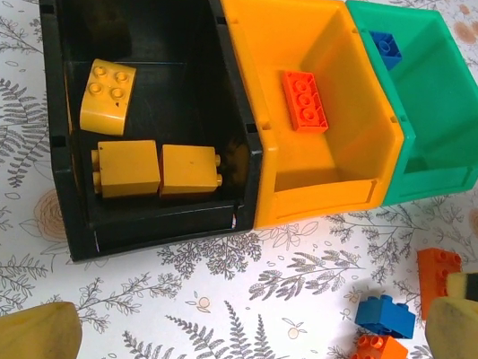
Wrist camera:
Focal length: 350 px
- Once the picture is rotated 180 degrees, which would have the smaller top-origin y pixel value, the blue brick located at 385,318 or the yellow-orange lego located at 110,82?
- the blue brick
- If a zoomed-in crop is centered on the blue brick located at 385,318 and I want it on the yellow-orange lego located at 110,82 instead, which way do I slide the crop, left or right?
- left
- Which side of the yellow-orange lego located at 110,82 needs a block so the blue brick located at 385,318 can't slide sideways into it, right or left, from the camera's view?
- right
- Scanning this image right to left, as in Arabic, would you reach the yellow-orange bin located at 335,170 after or before the centre?
- before
